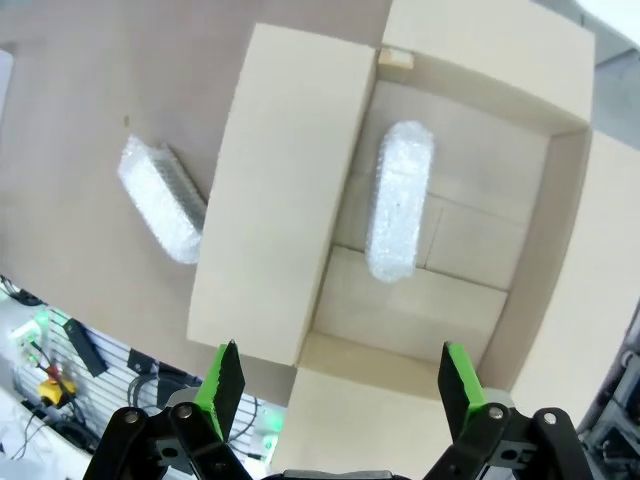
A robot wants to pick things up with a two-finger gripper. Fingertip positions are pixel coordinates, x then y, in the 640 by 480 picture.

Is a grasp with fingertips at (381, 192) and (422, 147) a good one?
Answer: No

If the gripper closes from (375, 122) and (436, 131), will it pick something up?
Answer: No

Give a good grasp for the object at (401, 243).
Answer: [[363, 195], [428, 206]]

